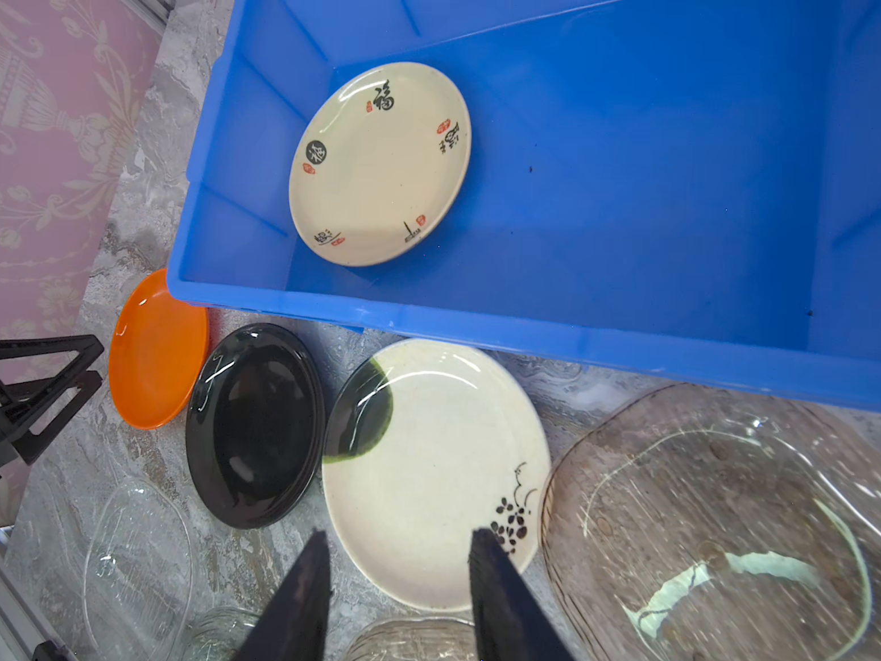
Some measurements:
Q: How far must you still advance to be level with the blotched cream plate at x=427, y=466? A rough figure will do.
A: ~13cm
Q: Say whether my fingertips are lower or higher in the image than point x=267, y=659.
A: Higher
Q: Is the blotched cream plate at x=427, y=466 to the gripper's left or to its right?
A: Right
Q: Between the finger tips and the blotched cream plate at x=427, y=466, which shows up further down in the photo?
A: The finger tips
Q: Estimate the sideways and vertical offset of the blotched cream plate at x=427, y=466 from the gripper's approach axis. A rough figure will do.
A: Right 2cm, then down 10cm
